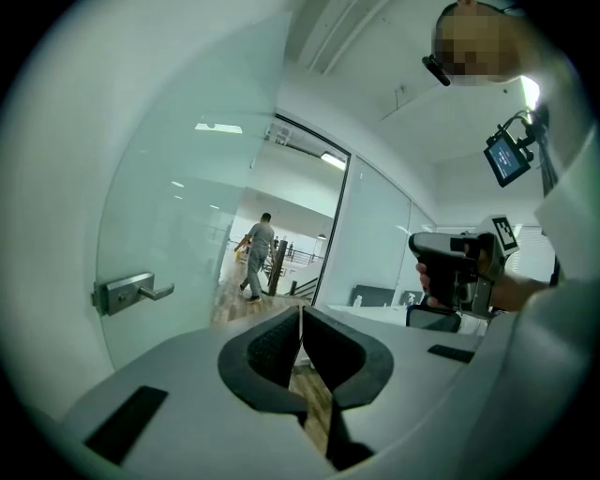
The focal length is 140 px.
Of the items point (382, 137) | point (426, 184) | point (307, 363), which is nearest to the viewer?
point (307, 363)

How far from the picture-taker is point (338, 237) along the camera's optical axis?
1.286 meters

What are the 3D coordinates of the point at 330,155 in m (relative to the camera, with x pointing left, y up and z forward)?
(-0.507, 1.436, 2.190)

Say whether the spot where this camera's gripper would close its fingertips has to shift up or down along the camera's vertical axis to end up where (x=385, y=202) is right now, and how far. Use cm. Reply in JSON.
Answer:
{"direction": "up", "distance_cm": 48.6}

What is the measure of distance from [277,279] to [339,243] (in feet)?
6.677

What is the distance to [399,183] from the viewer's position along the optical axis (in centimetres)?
161.3

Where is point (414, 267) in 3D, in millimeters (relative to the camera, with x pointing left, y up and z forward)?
(-1768, -447, 1829)

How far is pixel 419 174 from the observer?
1854 mm

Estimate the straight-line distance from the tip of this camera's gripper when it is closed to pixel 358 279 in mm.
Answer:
1485

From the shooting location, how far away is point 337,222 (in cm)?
127.4

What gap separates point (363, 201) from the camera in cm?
139.5

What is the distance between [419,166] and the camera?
73.54 inches

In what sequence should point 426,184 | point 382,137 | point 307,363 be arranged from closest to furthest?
point 307,363
point 382,137
point 426,184

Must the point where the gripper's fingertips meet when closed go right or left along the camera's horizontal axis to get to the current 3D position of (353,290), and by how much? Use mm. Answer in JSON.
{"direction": "right", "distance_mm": 551}

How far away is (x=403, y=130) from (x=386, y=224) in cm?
173.9

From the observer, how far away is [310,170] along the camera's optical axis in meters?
3.035

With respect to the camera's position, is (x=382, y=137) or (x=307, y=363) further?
(x=382, y=137)

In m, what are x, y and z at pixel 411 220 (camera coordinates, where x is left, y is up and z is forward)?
(-1.604, 0.265, 1.751)

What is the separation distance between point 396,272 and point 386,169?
4.390ft

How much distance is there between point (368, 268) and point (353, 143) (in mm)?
1371

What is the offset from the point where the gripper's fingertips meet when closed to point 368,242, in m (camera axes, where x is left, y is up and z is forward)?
(-0.727, 0.016, 1.331)

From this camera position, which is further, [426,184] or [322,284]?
[426,184]

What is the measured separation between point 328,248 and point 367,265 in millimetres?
539

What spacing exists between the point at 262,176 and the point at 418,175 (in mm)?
2899

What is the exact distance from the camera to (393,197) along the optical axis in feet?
5.181

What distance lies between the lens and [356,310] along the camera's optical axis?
1120mm
